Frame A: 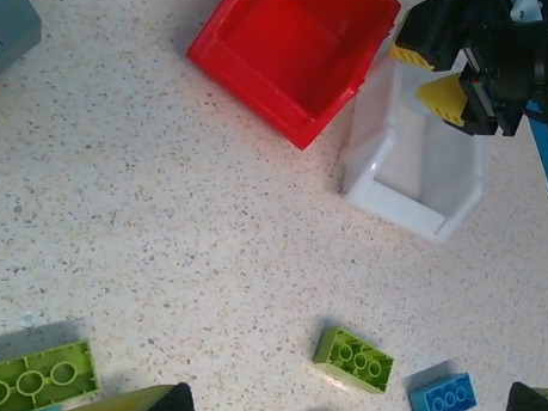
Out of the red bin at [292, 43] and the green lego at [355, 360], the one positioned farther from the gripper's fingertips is the red bin.
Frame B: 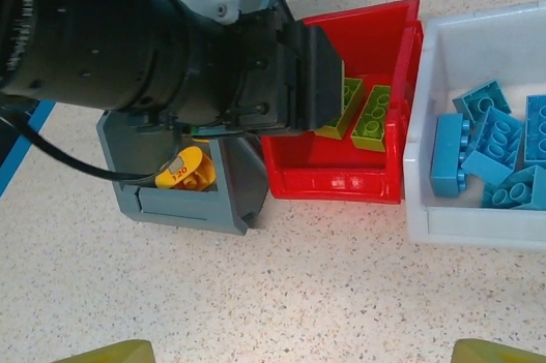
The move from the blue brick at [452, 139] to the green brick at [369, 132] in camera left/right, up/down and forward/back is 0.058 m to the left, 0.014 m up and 0.047 m forward.
